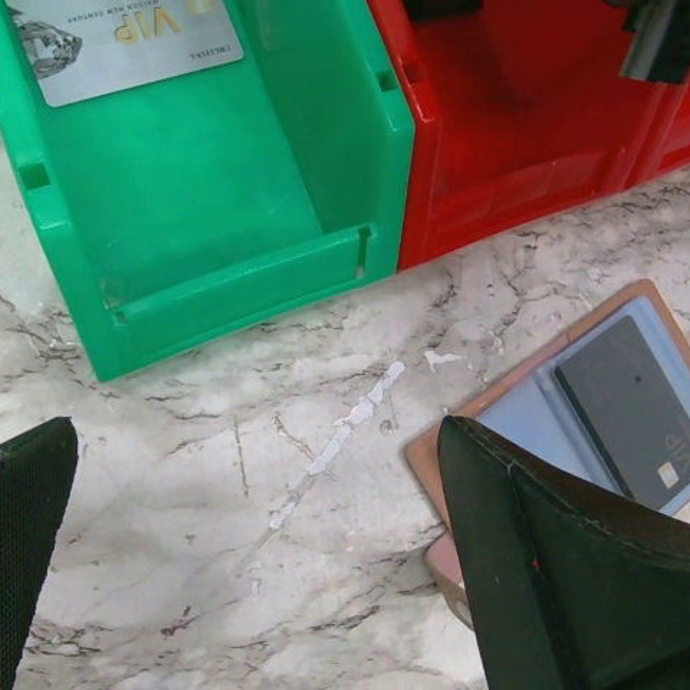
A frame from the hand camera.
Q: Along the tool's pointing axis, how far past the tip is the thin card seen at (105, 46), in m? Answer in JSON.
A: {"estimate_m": 0.176}
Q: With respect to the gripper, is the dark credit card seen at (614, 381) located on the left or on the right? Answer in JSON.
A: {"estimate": "right"}
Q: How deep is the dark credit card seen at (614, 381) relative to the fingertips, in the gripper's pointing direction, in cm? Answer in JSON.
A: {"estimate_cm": 9.5}
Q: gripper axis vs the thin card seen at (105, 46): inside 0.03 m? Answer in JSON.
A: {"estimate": false}
